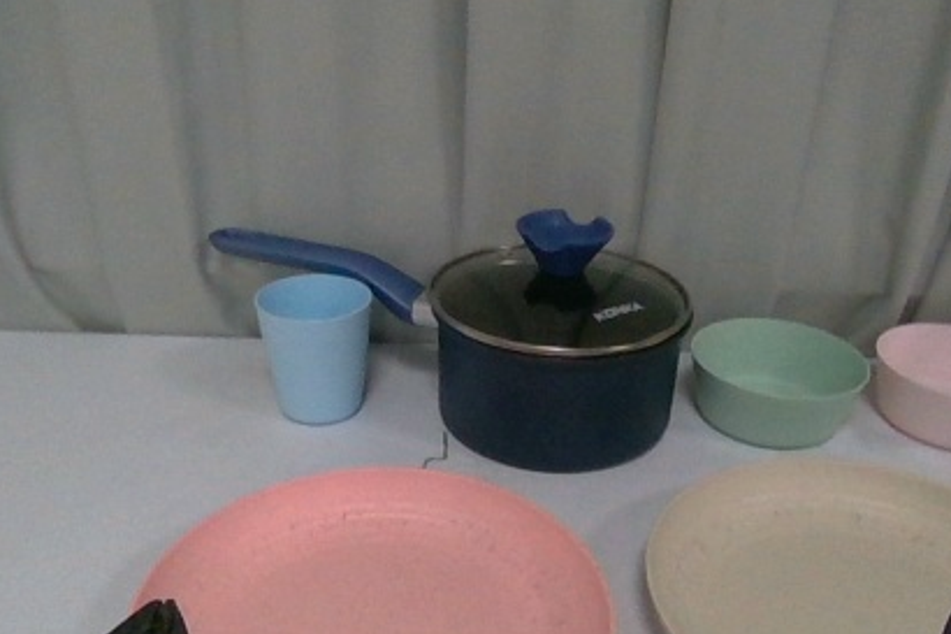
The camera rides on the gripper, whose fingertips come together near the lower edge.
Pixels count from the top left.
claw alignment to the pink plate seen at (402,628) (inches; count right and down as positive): -1.5, 9.9
